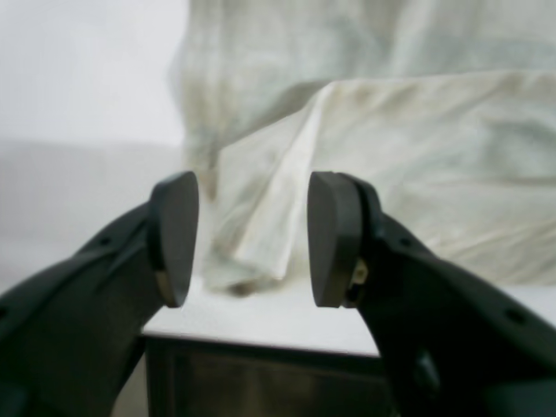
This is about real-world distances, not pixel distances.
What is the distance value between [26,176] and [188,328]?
14.1 centimetres

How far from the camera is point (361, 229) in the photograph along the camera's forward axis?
86mm

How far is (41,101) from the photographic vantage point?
17.4cm

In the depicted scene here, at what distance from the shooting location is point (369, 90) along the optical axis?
0.505 feet

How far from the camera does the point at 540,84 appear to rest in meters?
0.144

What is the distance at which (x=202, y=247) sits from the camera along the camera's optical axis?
7.42 inches

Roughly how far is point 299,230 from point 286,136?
52mm

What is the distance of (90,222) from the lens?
0.194 meters

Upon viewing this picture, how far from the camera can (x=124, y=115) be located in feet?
0.568

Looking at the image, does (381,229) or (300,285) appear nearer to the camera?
(381,229)

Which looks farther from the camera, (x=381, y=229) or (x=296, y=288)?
(x=296, y=288)

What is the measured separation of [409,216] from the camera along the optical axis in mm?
168

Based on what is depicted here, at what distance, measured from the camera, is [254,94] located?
16.2 cm

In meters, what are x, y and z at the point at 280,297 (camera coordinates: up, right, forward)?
(-0.055, 0.001, 0.193)

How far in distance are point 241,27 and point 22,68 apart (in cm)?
12.8

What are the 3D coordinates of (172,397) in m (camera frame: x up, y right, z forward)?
(-0.352, -0.197, 0.569)

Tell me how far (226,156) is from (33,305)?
0.128 m

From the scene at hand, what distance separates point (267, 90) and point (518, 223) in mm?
141

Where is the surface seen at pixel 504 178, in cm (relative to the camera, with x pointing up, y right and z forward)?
(1.4, 10.9, 15.7)

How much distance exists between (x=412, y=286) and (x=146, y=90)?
16.1 cm
